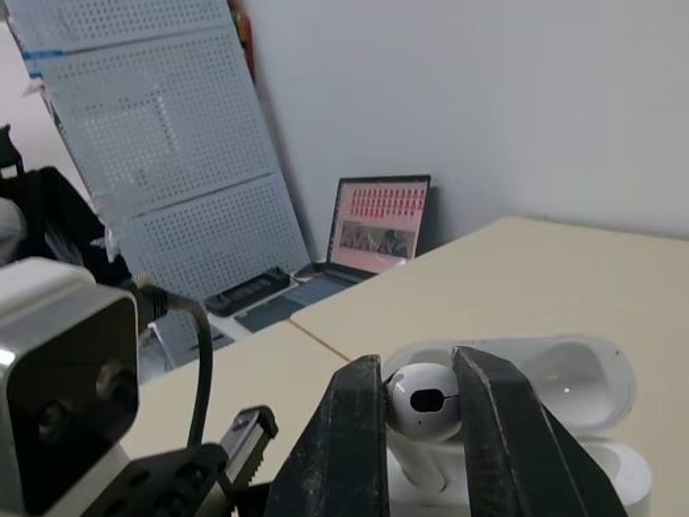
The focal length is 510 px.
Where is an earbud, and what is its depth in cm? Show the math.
Position in the image: (421, 388)
Edge pixels: (422, 363), (426, 439)
Apparent size = √((426 - 422)² + (439 - 363)²) = 76 px
Real size ≈ 1.4 cm
Depth = focal length · real size / apparent size = 510 · 1.4 / 76 = 9.4 cm
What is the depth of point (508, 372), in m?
0.081
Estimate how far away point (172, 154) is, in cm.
114.1
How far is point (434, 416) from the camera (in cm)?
9.3
